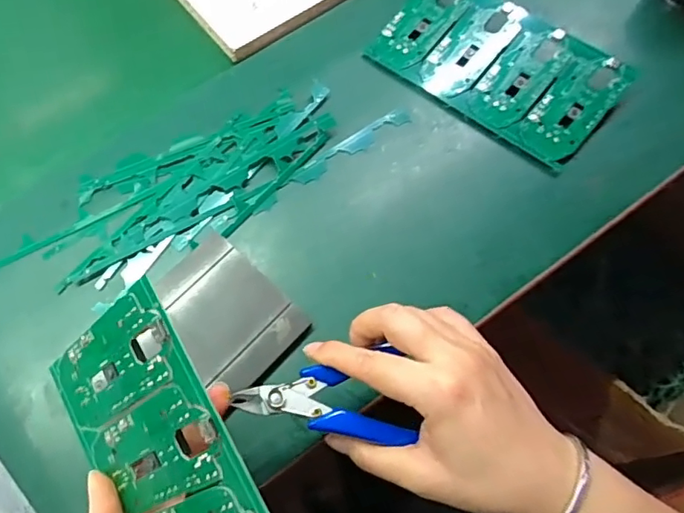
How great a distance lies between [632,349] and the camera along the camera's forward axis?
3.065 feet

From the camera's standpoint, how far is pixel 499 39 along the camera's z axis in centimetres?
48.1

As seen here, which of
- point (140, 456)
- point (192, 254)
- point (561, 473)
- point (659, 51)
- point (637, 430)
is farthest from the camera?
point (637, 430)

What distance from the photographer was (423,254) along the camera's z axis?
41.9 centimetres

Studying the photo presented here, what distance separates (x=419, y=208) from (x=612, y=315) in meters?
0.618

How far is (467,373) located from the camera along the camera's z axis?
27.7cm

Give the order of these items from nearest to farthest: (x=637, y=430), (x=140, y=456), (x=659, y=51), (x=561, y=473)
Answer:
(x=140, y=456) < (x=561, y=473) < (x=659, y=51) < (x=637, y=430)

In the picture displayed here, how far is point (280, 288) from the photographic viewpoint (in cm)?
39.4

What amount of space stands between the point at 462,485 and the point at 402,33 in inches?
14.64

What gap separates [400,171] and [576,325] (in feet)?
1.867

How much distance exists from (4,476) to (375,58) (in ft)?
1.429

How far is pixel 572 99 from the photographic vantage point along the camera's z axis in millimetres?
470

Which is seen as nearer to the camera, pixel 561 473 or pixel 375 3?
pixel 561 473

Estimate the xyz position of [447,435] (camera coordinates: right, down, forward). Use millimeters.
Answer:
(49, 87, 274)

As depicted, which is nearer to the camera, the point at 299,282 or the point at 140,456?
the point at 140,456

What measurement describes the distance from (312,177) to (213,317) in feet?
0.467

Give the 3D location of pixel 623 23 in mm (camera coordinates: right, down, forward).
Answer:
(247, -212, 543)

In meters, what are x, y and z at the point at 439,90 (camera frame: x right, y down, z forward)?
(0.077, -0.140, 0.472)

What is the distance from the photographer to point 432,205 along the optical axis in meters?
0.432

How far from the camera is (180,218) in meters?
0.402

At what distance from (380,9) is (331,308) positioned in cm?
28.1

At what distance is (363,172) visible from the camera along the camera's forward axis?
44.1cm
